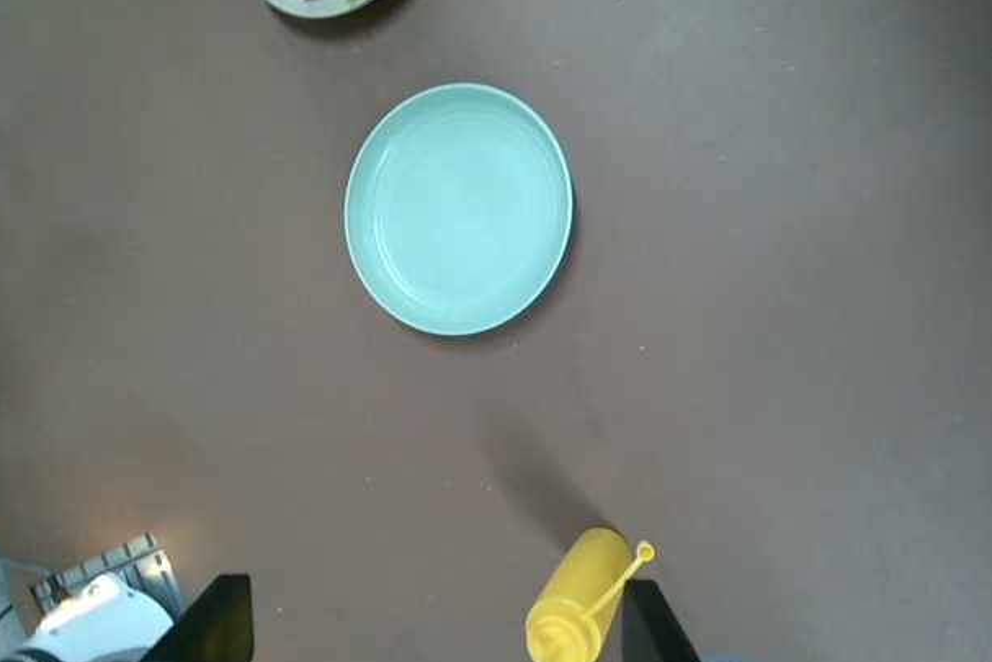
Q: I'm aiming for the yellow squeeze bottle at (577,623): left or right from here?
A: right
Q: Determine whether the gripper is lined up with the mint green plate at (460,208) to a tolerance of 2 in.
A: No
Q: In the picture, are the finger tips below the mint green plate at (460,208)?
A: Yes
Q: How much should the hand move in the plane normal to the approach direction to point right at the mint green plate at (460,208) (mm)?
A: 6 to the left and 145 up
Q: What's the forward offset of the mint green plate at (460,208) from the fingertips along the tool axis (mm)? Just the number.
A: 383
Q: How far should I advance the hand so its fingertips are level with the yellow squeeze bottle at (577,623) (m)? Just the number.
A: 0.200
